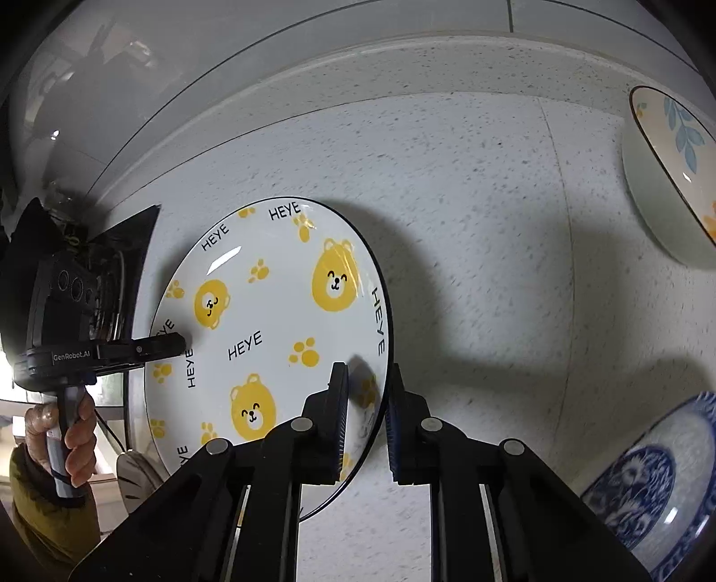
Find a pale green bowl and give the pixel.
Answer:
[662,202]

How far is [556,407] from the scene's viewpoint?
0.333 feet

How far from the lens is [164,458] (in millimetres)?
143

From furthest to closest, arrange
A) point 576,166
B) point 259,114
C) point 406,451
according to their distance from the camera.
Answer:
point 259,114 → point 576,166 → point 406,451

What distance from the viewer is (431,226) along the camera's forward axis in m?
0.144

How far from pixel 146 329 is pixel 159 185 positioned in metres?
0.221

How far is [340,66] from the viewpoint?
17.4 cm

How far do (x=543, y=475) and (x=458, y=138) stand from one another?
7.01 inches

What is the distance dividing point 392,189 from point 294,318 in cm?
9.7

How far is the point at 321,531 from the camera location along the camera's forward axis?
13.5 cm

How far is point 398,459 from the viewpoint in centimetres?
6.6

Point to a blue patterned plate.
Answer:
(662,484)

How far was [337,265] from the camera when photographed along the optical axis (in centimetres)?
14.7

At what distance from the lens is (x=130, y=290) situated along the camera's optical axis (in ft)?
0.905

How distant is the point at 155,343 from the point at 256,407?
0.324 feet

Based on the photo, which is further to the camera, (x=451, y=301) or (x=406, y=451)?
(x=451, y=301)

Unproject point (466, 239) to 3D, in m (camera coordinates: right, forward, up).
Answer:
(0.056, 0.135, 0.032)

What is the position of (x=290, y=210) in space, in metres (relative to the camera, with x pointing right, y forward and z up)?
(-0.043, 0.160, 0.056)

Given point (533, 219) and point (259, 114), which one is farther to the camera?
point (259, 114)
